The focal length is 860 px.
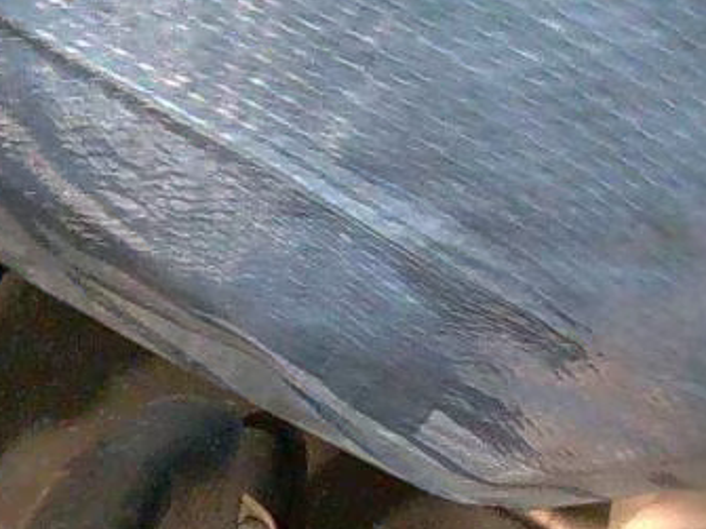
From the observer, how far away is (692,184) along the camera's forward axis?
98mm

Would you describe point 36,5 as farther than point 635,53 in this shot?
Yes

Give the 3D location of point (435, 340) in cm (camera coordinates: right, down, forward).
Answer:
(1.6, 1.5, 15.9)

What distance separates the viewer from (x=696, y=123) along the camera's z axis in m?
0.092

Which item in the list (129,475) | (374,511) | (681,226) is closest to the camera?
(129,475)

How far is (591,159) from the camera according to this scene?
10.1 cm

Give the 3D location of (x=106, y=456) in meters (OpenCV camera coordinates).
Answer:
(-0.023, 0.018, 0.079)

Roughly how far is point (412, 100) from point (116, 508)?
61mm

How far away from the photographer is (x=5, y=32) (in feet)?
0.453

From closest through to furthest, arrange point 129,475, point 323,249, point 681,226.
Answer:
point 129,475
point 681,226
point 323,249

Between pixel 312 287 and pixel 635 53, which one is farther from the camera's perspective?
pixel 312 287

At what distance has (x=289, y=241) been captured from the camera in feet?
0.488

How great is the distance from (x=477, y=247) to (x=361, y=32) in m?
0.037

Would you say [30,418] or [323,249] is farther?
[30,418]

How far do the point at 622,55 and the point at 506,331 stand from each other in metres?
0.063

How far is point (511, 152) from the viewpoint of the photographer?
106mm

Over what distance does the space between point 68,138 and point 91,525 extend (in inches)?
4.04

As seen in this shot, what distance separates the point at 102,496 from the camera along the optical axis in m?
0.071

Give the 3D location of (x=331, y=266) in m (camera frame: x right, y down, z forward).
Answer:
(-0.003, 0.001, 0.149)

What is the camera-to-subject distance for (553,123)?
3.92 inches

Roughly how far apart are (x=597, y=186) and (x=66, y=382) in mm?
547

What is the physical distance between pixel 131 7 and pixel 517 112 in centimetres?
5.5

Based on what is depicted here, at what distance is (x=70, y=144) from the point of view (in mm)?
158
